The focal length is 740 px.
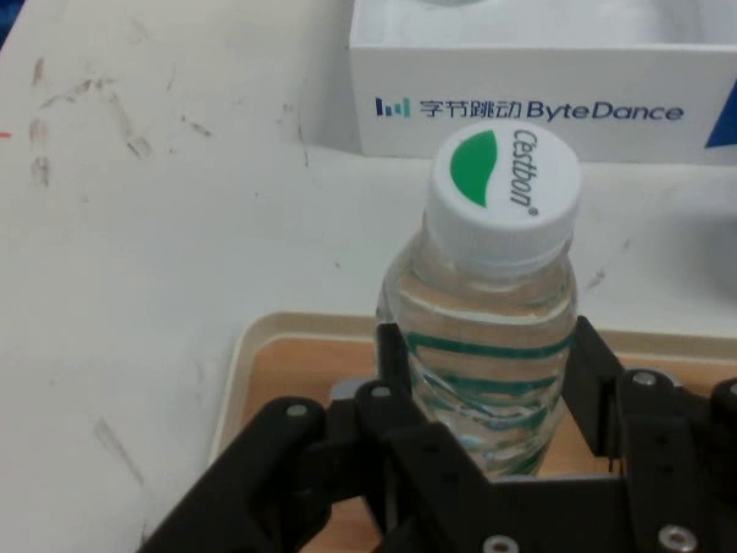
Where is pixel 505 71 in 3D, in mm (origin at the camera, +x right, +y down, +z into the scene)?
(69, -103, 374)

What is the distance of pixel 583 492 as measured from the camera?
0.383 feet

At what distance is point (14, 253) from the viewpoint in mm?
417

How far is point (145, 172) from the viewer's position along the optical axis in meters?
0.440

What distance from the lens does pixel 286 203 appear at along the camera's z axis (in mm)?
420

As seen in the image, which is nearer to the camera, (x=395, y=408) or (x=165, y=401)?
(x=395, y=408)

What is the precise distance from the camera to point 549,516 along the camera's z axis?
0.366 ft

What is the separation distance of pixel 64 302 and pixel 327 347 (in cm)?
14.8

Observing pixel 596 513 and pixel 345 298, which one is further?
pixel 345 298

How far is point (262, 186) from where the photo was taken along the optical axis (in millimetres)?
428

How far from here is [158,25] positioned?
0.509 metres

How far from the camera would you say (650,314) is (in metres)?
0.368

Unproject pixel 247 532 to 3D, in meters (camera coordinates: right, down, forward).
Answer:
(-0.017, 0.037, 0.106)

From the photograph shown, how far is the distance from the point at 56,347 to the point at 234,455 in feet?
0.954

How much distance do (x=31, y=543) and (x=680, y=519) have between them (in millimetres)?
313

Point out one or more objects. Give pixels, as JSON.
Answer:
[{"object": "ribbed bottle", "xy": [493, 314]}]

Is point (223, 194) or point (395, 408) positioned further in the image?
point (223, 194)

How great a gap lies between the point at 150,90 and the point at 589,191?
0.917 feet
